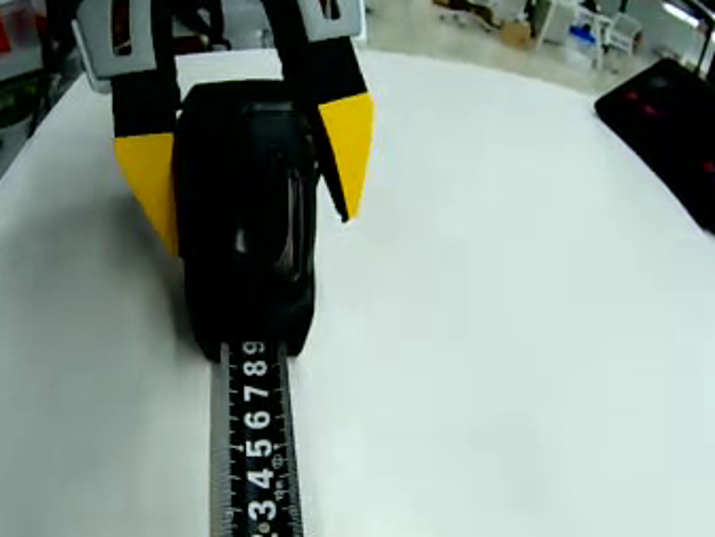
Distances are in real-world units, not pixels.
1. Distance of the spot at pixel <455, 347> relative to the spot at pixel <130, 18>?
7.0 inches
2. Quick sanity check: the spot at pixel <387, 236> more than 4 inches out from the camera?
yes
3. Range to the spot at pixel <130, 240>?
8.1 inches
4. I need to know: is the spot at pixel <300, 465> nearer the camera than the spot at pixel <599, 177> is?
yes
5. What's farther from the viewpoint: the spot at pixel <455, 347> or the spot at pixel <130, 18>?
the spot at pixel <455, 347>
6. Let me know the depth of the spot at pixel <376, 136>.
11.9 inches
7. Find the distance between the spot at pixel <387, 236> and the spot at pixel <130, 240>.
5.1 inches
